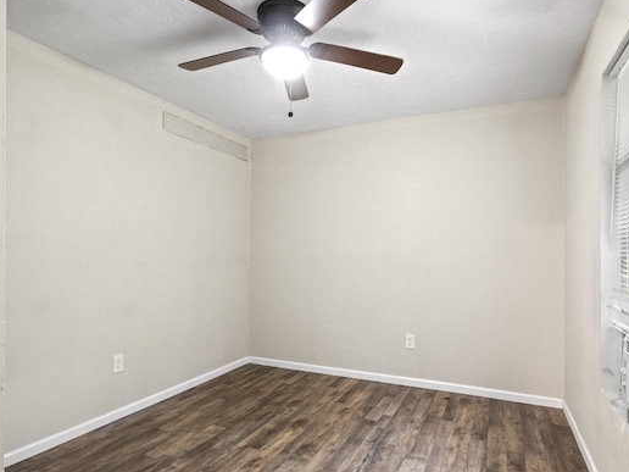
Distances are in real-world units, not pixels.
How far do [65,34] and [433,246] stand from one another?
303 cm

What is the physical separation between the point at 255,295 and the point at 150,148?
188 centimetres

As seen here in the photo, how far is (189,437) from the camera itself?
2633 millimetres

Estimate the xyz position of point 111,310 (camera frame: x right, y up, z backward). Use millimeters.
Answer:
(-1420, -522, -2896)

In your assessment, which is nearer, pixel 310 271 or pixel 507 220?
pixel 507 220

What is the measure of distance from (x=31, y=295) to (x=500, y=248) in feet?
11.0

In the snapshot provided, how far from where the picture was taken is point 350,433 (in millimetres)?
2706

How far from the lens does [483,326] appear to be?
345 cm

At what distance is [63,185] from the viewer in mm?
2613

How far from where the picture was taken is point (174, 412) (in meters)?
3.03

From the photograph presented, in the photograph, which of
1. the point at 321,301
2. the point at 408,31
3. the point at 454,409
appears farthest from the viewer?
the point at 321,301

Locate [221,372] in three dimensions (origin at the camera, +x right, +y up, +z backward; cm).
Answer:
(-89, -131, -396)

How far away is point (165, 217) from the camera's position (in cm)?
336

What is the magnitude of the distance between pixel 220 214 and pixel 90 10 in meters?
2.09

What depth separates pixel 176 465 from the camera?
229 centimetres

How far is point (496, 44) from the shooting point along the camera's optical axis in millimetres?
2468

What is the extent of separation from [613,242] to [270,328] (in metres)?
3.15

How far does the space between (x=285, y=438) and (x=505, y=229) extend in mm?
2335

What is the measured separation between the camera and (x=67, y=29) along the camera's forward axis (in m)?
2.34

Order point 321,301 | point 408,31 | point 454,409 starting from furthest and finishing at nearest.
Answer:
point 321,301 → point 454,409 → point 408,31

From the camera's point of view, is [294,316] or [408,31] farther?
[294,316]

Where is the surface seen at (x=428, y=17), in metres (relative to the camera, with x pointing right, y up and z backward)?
(0.59, 1.14, -2.20)
